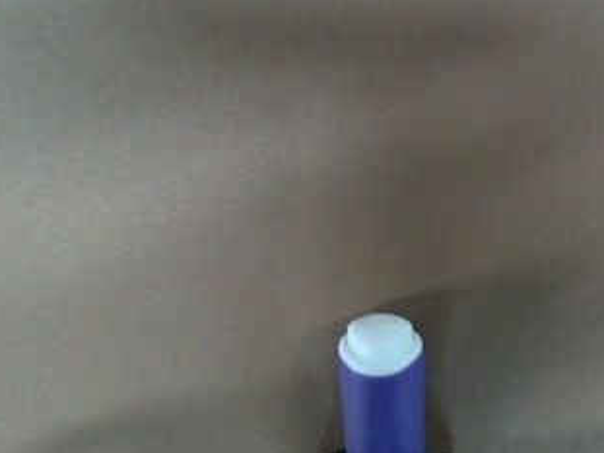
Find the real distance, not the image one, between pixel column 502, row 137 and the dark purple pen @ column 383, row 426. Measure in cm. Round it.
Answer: 5 cm
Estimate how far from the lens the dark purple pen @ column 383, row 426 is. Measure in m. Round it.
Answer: 0.13 m
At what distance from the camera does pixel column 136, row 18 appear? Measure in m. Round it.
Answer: 0.12 m
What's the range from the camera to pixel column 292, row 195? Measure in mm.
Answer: 131 mm
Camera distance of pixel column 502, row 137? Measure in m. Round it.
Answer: 0.13 m
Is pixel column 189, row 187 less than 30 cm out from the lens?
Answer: yes
